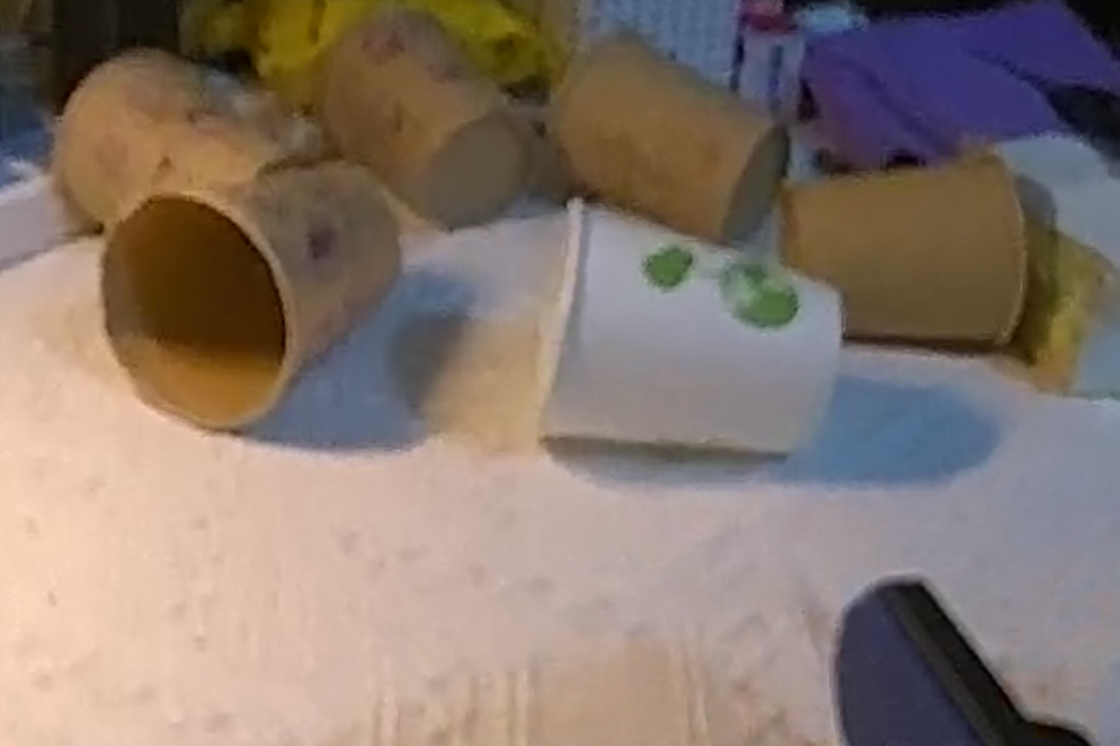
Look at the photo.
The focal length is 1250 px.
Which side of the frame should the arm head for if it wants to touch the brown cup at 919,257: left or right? Right.
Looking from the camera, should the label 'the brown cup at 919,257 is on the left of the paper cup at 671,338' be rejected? Yes.
